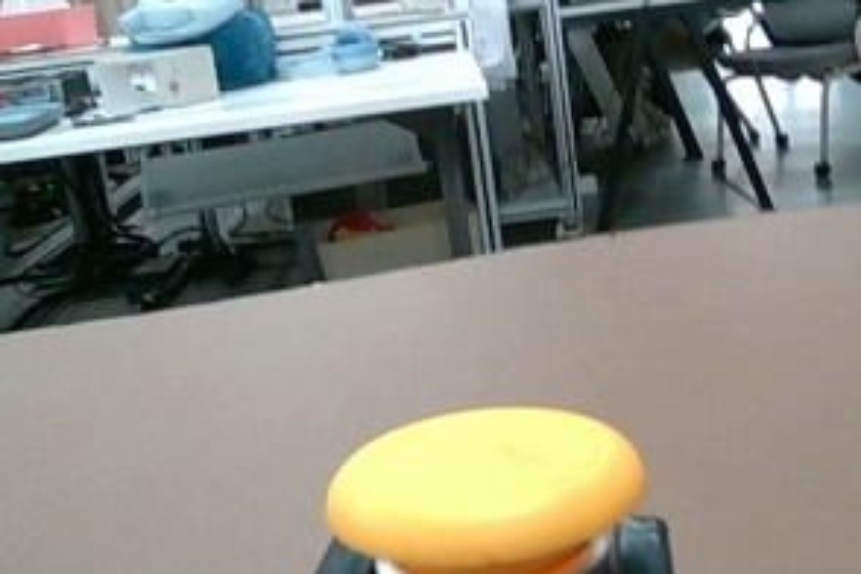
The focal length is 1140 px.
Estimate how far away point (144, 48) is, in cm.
202.6
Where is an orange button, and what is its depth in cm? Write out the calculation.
Pixel: (481, 499)
Edges: (329, 500), (636, 500)
Apparent size = 636 − 329 = 307 px
True size ≈ 3.4 cm
Distance = focal length × true size ÷ apparent size = 1140 × 3.4 ÷ 307 = 12.6 cm
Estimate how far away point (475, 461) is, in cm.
12.9
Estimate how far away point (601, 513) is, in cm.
12.1
